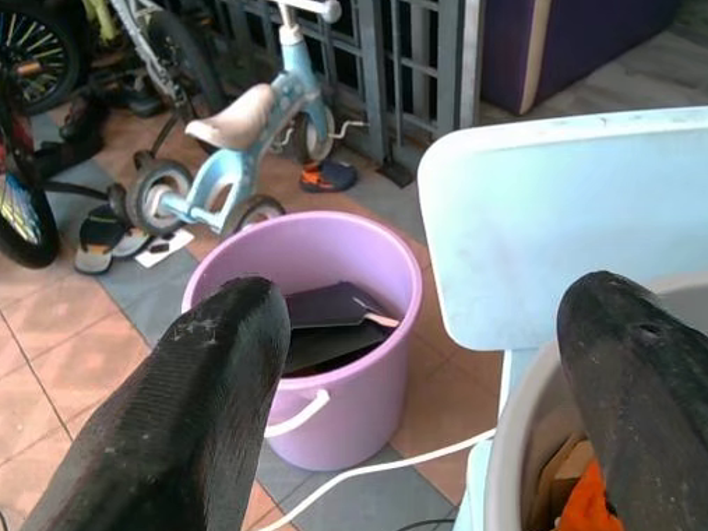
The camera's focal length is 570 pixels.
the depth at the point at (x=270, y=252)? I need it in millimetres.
about 893 mm
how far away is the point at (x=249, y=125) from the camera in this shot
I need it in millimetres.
about 1153 mm
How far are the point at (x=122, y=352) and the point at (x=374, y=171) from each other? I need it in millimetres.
about 682 mm
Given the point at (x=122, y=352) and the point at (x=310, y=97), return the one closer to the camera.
the point at (x=122, y=352)
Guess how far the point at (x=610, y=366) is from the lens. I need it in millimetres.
about 80 mm
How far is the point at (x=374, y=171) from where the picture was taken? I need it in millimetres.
about 1364 mm
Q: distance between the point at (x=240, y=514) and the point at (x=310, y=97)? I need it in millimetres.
about 1267 mm
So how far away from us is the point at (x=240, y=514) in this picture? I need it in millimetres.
about 80 mm
